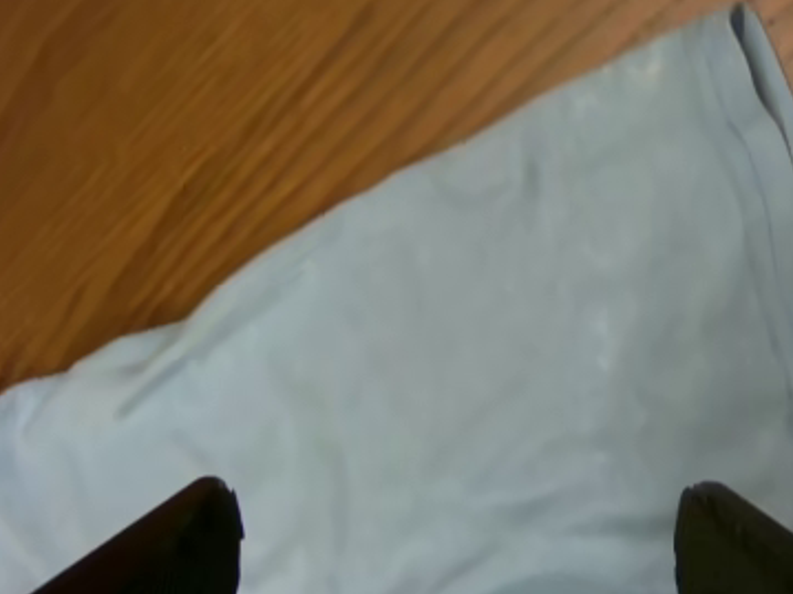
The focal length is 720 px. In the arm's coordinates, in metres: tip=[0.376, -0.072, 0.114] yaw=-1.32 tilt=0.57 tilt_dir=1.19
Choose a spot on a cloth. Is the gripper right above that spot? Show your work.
Cloth: pixel (566, 332)
Going straight down, the gripper lands at: (654, 339)
Error right in the picture ≈ -0.026 m
Error up in the picture ≈ -0.001 m
Picture right, in the arm's axes = (cos(yaw), sin(yaw)) = (cos(-1.32), sin(-1.32)) = (0.248, -0.969)
Picture up, in the arm's axes = (-sin(yaw), cos(yaw)) = (0.969, 0.248)
Move = error right · picture right + error up · picture up = -0.026 · (0.248, -0.969) + (-0.001) · (0.969, 0.248) = (-0.007, 0.025) m
Goal = tip + move = (0.376, -0.072) + (-0.007, 0.025) = (0.369, -0.047) m
Distance to move = √((-0.007)² + 0.025²) = 0.026 m
Lined up (within 0.02 m)? 0.026 ≥ 0.02, so no
